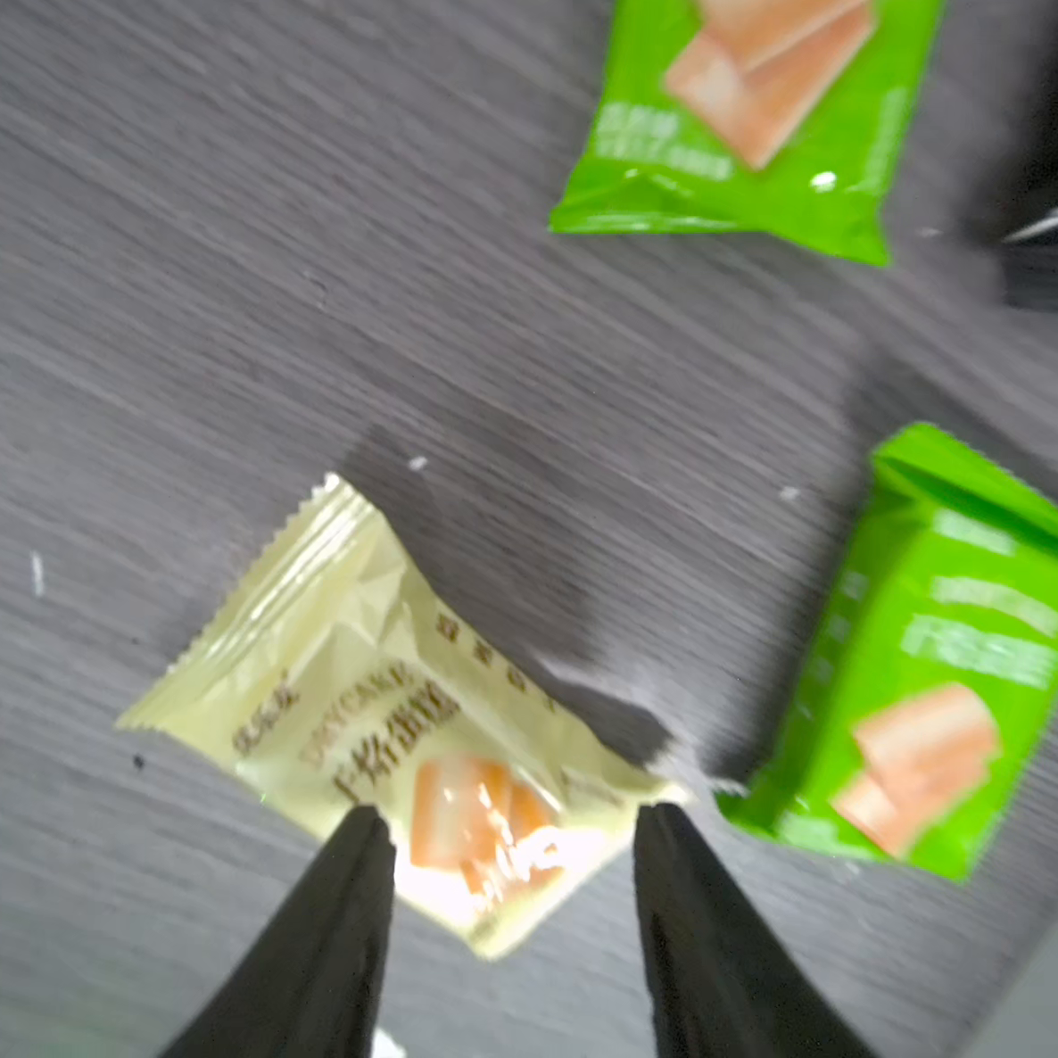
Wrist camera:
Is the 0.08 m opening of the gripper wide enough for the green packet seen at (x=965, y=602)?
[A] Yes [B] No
A
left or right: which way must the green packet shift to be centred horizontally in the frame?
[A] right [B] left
B
